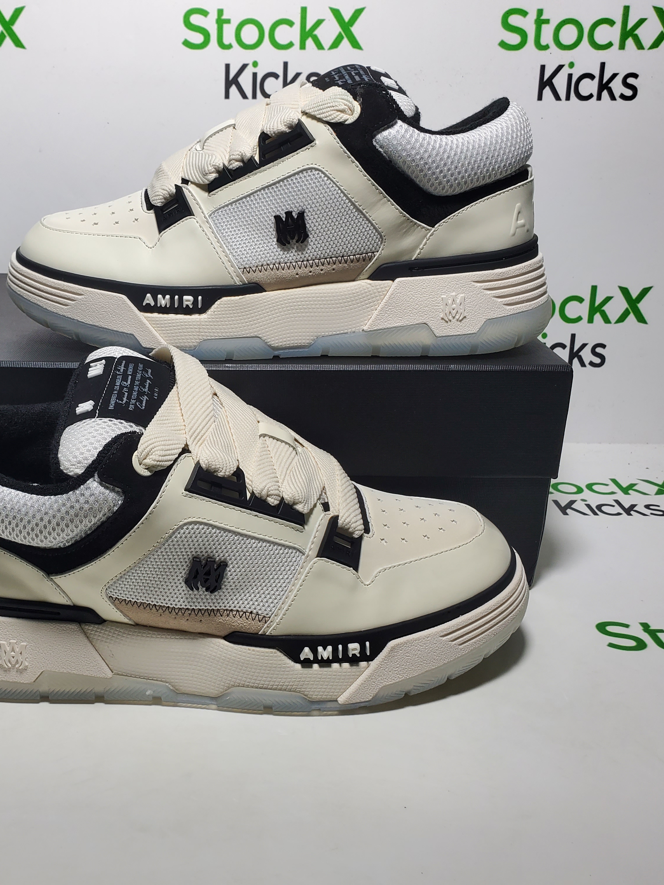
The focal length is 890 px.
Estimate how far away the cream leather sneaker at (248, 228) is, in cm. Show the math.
Opposite edges: (9, 265), (541, 255)
Real size parallel to the image plane ~ 29.2 cm
Apparent size = sqrt((541 - 9)**2 + (265 - 255)**2) = 532 px
Distance from the camera = focal length * real size / apparent size = 890 * 29.2 / 532 = 48.8 cm
